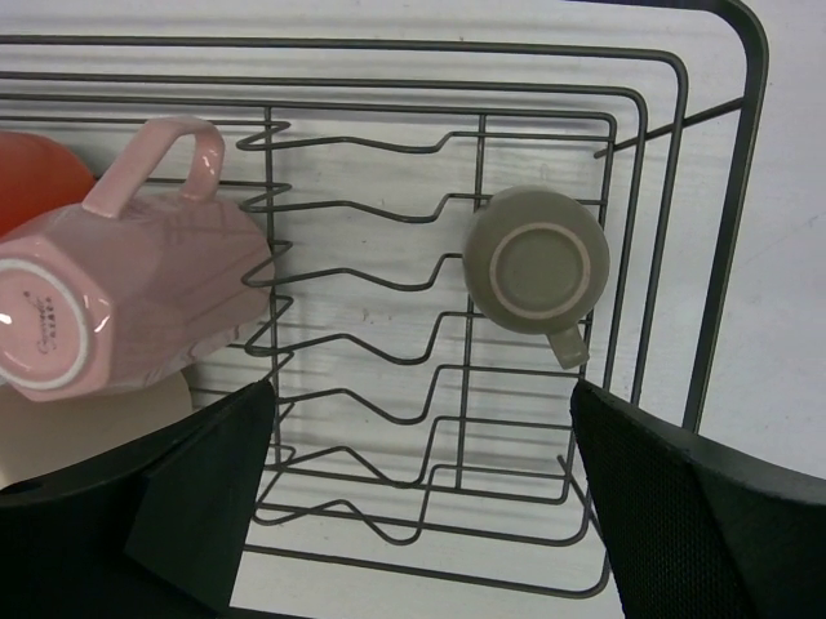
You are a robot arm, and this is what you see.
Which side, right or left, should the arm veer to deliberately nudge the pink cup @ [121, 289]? Left.
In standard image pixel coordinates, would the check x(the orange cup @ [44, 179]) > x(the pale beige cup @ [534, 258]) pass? No.
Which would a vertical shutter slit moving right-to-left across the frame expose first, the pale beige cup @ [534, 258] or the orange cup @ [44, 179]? The pale beige cup.
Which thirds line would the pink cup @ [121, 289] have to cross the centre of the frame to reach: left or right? Right.
